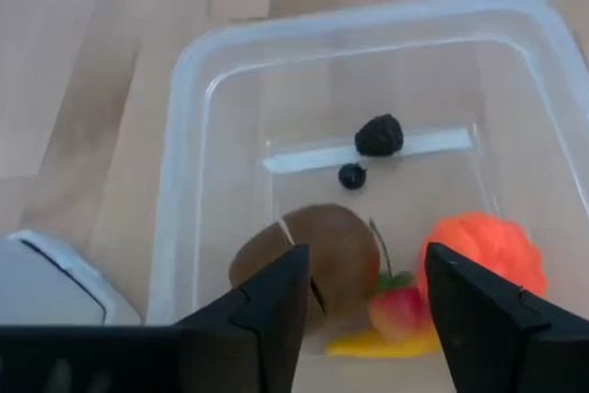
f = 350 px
how far do the fingers have to go forward to get to the brown kiwi
Report lengths in mm.
36 mm
Checking: how far is the small ribbed orange toy pumpkin from my camera right now? Report lengths in mm.
141 mm
What side-to-side motion aligns the claw with the brown kiwi? Report lengths in mm.
15 mm left
Hey, is the hand aimed at the small ribbed orange toy pumpkin to within about 40 mm?
No
